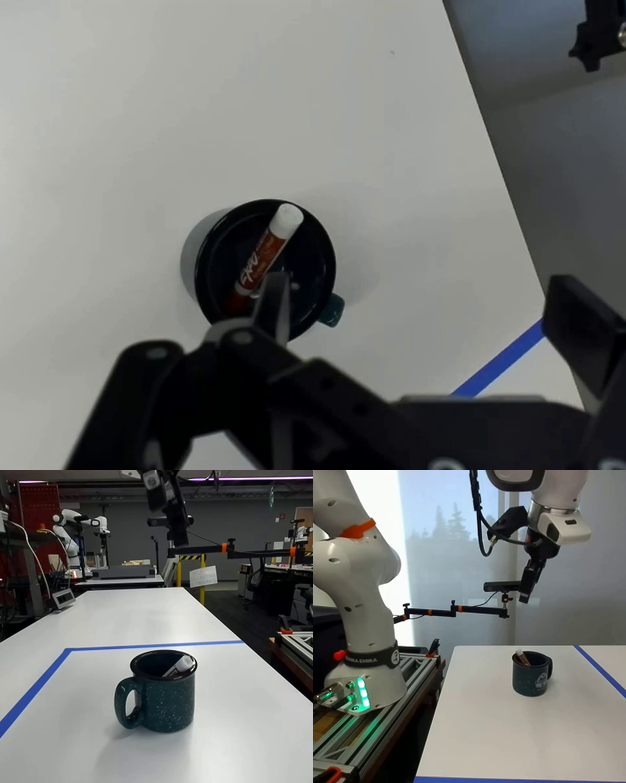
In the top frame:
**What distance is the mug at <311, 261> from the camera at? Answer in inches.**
~14.0 inches

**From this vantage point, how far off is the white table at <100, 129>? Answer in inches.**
~14.7 inches

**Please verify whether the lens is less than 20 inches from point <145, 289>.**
Yes

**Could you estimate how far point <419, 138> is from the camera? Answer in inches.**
~19.5 inches

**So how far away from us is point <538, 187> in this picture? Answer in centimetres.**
~136.4 centimetres

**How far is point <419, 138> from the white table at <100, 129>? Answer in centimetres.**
~30.0 centimetres

